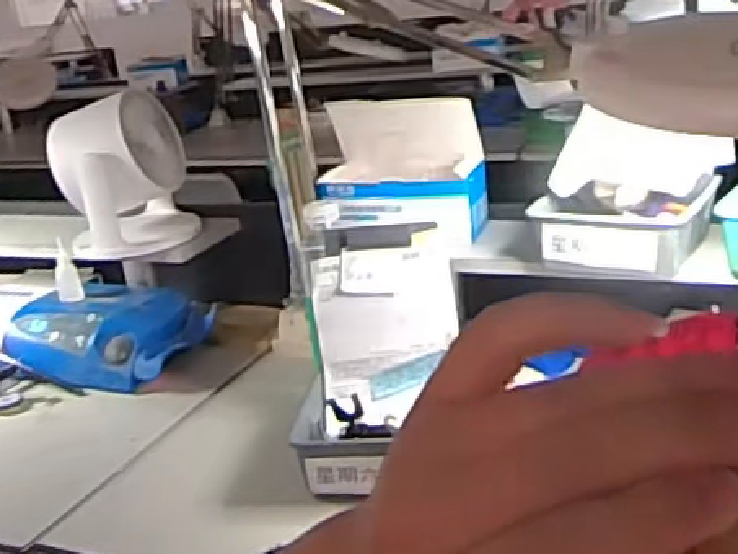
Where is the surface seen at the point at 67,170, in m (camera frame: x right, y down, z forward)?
(-0.388, -0.137, 1.174)

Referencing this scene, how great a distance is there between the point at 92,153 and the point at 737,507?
3.514 ft

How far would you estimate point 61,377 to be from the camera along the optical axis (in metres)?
1.154

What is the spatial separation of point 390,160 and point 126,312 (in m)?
0.381

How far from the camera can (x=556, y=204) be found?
1011 mm

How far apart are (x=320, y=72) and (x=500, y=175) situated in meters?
0.756

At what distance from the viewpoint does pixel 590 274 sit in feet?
3.156

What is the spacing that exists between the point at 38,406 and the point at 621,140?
2.460 ft

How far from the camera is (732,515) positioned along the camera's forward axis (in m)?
0.195

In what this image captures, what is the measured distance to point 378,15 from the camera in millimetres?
2630

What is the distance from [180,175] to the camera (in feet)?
4.138

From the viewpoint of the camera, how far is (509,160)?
7.365 ft

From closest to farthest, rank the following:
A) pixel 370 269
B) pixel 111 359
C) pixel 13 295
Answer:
pixel 370 269
pixel 111 359
pixel 13 295

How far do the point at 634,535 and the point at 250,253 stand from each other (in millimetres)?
1241

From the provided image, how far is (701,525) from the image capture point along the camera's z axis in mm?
193

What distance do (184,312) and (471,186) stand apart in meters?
0.405

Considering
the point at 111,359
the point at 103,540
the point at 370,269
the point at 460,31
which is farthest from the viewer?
the point at 460,31

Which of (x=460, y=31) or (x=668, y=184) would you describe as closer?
(x=668, y=184)

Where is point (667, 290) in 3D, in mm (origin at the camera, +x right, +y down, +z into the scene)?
(364, 17, 1142)

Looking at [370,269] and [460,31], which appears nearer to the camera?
[370,269]

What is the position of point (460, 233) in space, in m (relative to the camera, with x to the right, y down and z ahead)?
(0.108, -0.052, 1.102)

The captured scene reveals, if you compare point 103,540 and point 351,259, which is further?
point 351,259

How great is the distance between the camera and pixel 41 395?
1.128m
